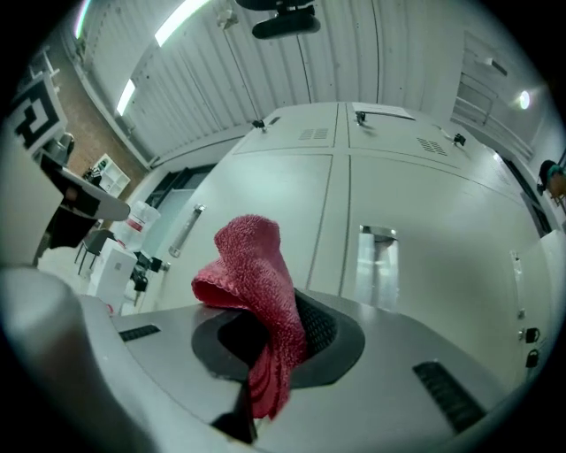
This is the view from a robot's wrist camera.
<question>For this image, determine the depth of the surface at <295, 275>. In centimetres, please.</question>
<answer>12.8 centimetres</answer>
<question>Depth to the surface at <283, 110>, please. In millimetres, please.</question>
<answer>502 millimetres</answer>
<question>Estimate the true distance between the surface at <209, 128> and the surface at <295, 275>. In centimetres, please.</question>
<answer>268.4 centimetres</answer>
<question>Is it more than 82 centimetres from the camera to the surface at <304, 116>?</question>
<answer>no</answer>
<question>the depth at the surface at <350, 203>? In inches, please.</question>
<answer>6.2 inches</answer>
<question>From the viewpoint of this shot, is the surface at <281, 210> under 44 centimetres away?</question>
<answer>yes</answer>
